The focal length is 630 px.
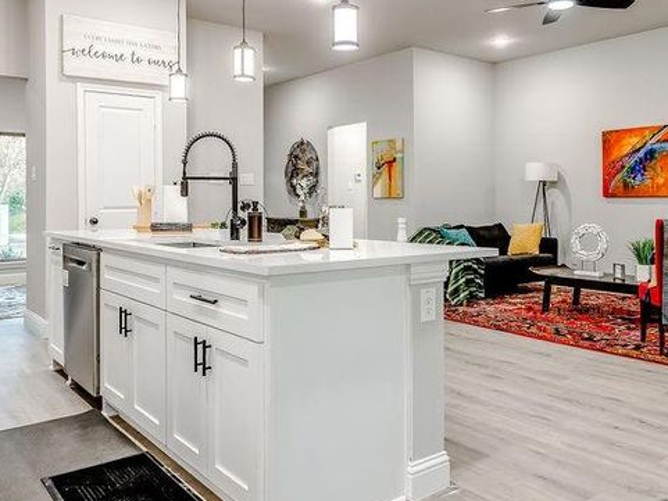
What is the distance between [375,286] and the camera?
87.9 inches

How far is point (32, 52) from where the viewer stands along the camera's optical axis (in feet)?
17.5

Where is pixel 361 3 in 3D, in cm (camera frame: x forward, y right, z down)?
(592, 27, -239)

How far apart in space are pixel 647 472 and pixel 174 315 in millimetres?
2013

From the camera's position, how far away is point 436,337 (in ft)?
7.97

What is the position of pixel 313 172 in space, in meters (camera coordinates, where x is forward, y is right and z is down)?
(9.37, -0.31, -1.18)

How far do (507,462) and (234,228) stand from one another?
1599 mm

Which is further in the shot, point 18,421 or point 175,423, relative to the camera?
point 18,421

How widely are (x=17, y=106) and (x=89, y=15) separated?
13.1 ft

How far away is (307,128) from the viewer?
9.56 meters

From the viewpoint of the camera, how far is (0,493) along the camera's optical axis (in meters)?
2.51

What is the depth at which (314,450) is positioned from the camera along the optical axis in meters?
2.10

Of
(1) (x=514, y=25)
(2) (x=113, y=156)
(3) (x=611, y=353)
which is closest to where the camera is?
(3) (x=611, y=353)

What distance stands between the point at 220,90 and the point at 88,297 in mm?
3590

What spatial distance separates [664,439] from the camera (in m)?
2.96

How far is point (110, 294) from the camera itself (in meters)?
3.17

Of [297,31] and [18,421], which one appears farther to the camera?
[297,31]

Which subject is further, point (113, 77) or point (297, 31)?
point (297, 31)

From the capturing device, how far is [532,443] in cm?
293

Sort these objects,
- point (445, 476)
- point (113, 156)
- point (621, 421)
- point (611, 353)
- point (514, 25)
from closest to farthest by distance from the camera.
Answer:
1. point (445, 476)
2. point (621, 421)
3. point (611, 353)
4. point (113, 156)
5. point (514, 25)

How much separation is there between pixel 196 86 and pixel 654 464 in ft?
17.0

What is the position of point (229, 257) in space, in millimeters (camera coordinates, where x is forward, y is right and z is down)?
(2123, -348, 19)

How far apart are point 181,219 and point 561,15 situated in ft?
15.2
